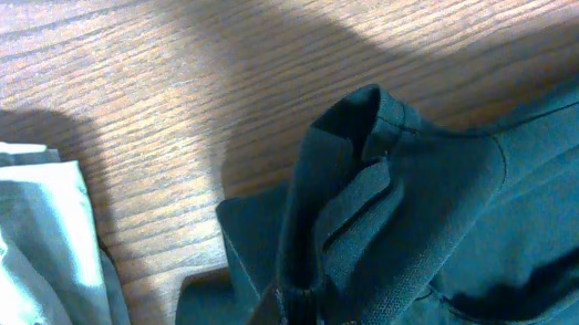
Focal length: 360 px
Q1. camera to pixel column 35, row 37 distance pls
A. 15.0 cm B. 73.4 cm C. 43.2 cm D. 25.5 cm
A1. D. 25.5 cm

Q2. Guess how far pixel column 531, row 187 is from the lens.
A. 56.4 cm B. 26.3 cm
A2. B. 26.3 cm

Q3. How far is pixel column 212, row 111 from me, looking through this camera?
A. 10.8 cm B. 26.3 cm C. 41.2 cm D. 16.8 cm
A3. B. 26.3 cm

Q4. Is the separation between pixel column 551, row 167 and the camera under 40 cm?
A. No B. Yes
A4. B. Yes

